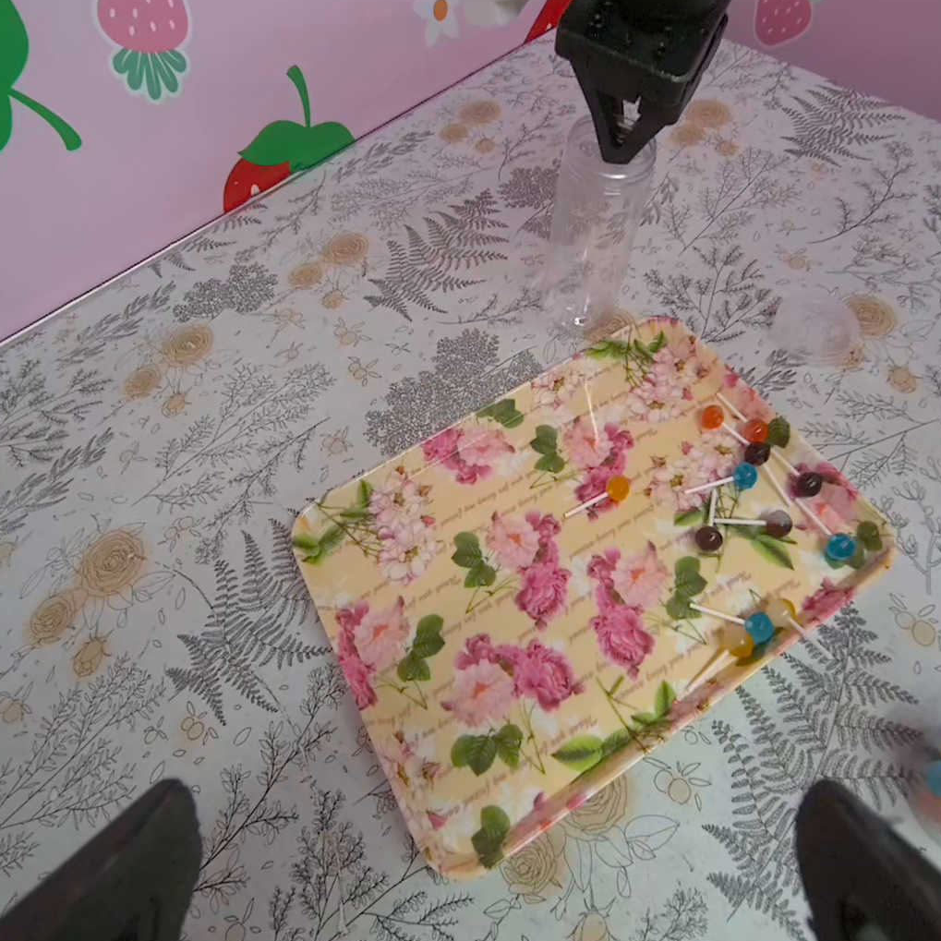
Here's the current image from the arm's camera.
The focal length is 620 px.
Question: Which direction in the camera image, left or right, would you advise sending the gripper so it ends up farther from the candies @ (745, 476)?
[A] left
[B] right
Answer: A

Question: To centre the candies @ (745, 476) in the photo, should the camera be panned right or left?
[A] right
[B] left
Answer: A

